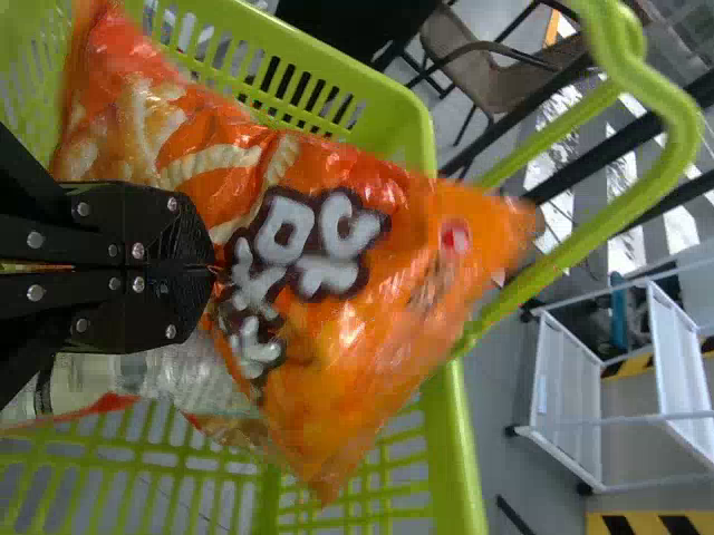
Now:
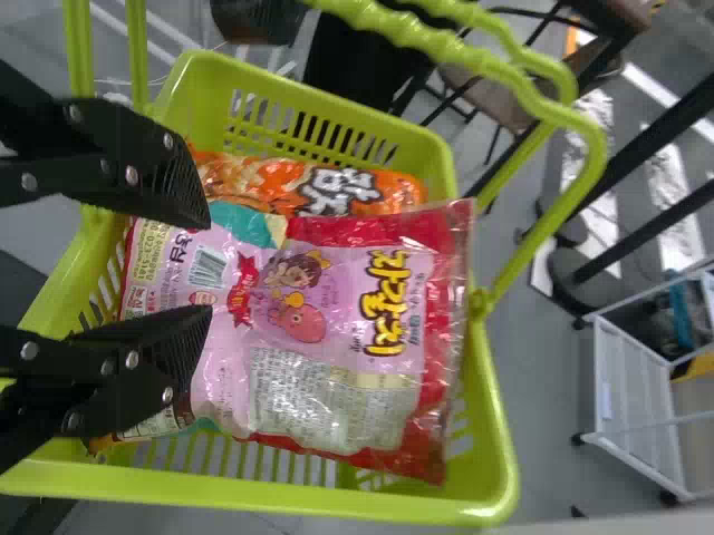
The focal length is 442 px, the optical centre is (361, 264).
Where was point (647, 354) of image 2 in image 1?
[584, 352]
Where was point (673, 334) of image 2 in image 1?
[609, 335]
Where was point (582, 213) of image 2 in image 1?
[542, 207]
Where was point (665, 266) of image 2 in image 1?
[611, 268]
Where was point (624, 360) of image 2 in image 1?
[562, 356]
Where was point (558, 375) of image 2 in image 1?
[500, 366]
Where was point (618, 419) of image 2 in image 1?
[550, 414]
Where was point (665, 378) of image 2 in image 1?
[597, 376]
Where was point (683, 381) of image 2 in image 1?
[612, 380]
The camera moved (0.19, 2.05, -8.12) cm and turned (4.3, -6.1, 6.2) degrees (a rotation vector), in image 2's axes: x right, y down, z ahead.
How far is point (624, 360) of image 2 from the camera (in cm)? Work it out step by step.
In image 1: (562, 356)
Lens distortion: small
With the camera's turn undone = (562, 356) rotated by (-4.3, 6.1, -6.2) degrees = (638, 371)
Shift in x = 638 - 624 = 14 px
Pixels from centre = 638 - 361 = 277 px
Depth = (focal length · move right - pixels from centre · move ahead) / shift = (442 · 0.19 - 277 · (-8.12)) / 14 = (83.98 - (-2249.24)) / 14 = 2333.22 / 14 = 166.7 cm
